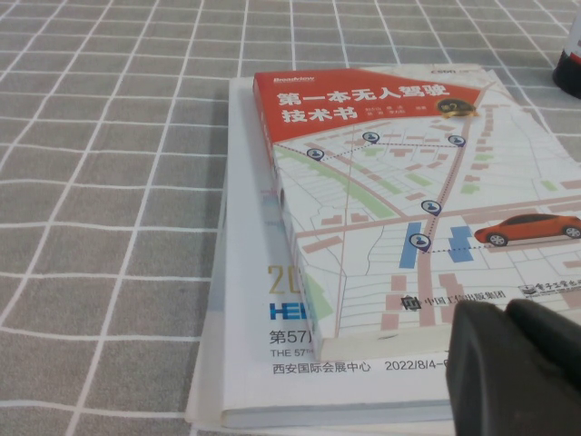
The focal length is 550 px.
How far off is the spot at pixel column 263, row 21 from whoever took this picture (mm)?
~582 mm
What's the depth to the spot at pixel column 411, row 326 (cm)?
~23.4 cm
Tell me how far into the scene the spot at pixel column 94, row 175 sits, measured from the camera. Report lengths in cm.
~37.0 cm
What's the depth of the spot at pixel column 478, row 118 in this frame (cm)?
~36.0 cm
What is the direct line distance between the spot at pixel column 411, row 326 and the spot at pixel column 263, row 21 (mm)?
~440 mm
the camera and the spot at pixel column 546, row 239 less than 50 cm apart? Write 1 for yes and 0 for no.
1
